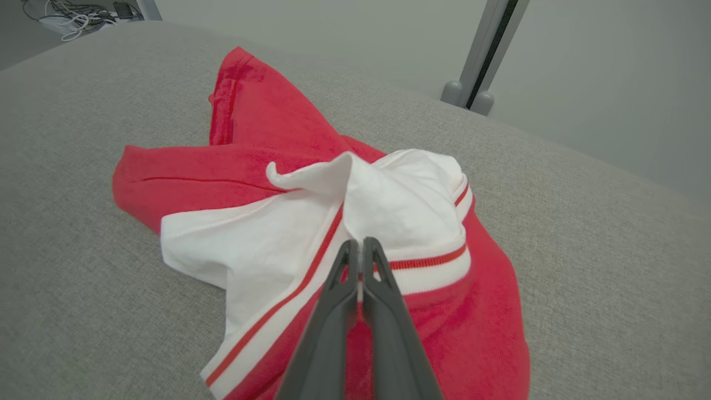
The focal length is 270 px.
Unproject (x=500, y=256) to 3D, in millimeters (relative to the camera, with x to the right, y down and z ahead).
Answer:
(93, 37, 173)

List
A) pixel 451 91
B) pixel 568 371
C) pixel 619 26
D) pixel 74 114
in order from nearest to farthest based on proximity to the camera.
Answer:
pixel 568 371 → pixel 74 114 → pixel 619 26 → pixel 451 91

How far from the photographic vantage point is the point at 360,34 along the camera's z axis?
612 millimetres

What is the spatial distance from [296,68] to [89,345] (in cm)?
33.5

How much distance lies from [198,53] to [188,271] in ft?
1.144

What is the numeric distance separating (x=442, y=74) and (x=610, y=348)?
0.563m

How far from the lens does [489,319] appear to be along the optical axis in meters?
0.142

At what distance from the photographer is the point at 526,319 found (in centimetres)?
16.4

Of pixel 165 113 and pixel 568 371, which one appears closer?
pixel 568 371

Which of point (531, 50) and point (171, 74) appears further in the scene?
point (531, 50)

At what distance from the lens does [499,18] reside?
1.576ft

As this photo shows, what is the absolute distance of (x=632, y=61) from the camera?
0.422 m

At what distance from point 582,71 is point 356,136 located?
48.1 centimetres

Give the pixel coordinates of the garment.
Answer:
(261,167)

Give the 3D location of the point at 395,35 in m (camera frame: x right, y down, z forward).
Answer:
(0.088, -0.348, 0.579)

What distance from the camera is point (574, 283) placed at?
0.183 meters

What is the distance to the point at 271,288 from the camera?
0.125 m

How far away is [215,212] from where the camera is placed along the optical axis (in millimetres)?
154
